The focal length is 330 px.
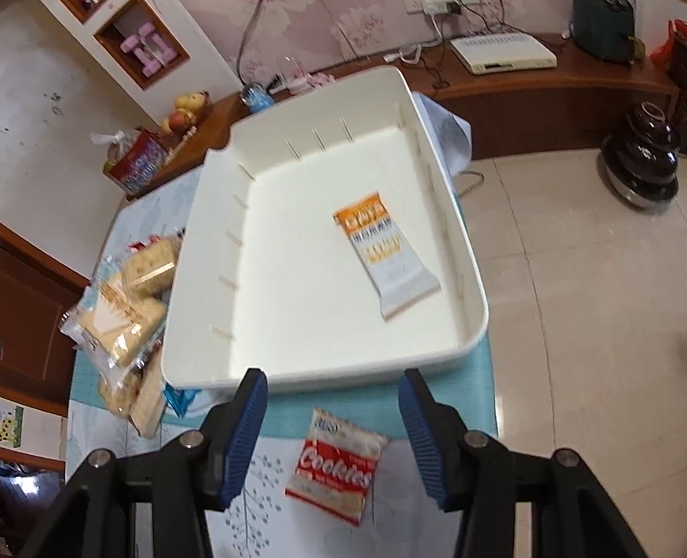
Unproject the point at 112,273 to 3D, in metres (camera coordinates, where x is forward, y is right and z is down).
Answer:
(0.361, -0.313, -0.011)

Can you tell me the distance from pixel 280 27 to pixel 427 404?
1.372m

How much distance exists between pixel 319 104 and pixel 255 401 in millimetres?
355

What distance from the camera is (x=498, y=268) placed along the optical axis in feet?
3.085

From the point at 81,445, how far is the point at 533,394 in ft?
3.390

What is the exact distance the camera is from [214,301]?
318 mm

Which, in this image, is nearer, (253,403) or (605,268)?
(253,403)

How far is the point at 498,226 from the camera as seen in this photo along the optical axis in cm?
99.7

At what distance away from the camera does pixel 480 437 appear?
2.91 inches

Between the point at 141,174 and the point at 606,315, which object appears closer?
the point at 606,315

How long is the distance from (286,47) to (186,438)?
140.0cm

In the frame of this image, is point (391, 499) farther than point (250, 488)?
No

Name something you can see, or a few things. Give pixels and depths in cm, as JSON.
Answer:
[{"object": "tray", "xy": [203, 351], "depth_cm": 28.3}, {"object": "cookie packet", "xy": [336, 465], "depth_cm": 22.9}]

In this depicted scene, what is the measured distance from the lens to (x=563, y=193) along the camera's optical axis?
37.18 inches

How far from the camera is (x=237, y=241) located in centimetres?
37.6

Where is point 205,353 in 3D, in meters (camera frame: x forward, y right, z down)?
(0.287, -0.132, 0.071)

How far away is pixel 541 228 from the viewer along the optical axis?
3.055 ft

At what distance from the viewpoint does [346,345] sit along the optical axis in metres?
0.280
